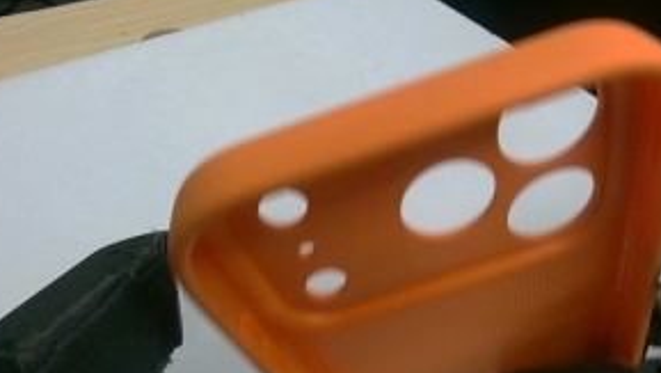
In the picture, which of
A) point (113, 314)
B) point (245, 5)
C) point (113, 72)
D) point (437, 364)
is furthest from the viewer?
point (245, 5)

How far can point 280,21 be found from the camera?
41.0cm

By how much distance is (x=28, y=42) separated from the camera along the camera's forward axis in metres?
0.38

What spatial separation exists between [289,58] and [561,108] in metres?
0.22

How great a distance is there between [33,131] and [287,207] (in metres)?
0.14

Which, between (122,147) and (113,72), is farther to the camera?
(113,72)

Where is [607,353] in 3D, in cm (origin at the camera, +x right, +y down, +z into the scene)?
(7.2, 4.4, 12.1)

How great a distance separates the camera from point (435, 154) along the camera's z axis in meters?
0.08

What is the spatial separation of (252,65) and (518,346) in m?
0.30

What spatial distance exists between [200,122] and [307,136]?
0.26 meters

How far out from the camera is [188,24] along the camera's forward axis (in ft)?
1.40

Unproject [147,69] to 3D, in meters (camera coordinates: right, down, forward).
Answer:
(-0.118, -0.076, 0.342)

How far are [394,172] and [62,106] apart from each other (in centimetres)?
28.1

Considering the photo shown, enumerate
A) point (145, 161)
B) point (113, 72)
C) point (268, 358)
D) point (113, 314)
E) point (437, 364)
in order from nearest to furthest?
1. point (113, 314)
2. point (268, 358)
3. point (437, 364)
4. point (145, 161)
5. point (113, 72)

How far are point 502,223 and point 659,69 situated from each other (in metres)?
0.04

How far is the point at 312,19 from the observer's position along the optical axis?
0.42m

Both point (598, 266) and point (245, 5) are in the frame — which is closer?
point (598, 266)

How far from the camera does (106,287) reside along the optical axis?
7.1 centimetres

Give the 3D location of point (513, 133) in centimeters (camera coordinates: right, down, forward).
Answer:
(13.7, -3.9, 36.1)

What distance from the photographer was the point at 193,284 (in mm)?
78

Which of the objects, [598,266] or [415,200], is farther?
[415,200]

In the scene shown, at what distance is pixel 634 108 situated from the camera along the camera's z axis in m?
0.08

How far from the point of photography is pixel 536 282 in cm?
9.7
